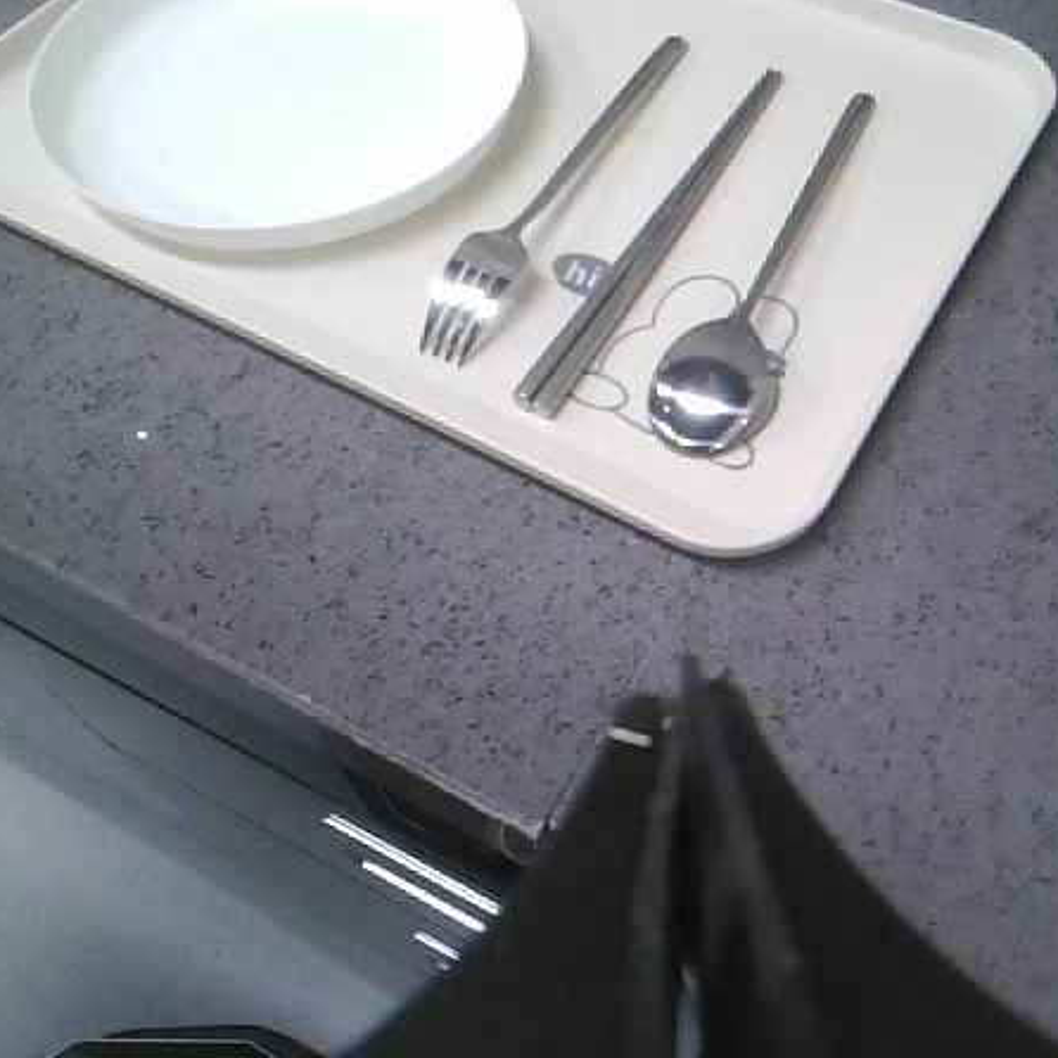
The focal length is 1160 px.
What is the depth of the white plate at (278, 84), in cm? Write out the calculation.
True span ≈ 18.2 cm
Edge pixels: (29, 84), (518, 84)
Apparent span = 518 - 29 = 489 px
Distance = focal length · true span / apparent span = 1160 · 18.2 / 489 = 43.2 cm
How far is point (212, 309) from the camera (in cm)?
39.0
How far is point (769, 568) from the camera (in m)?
0.344
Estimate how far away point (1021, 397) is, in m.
0.378
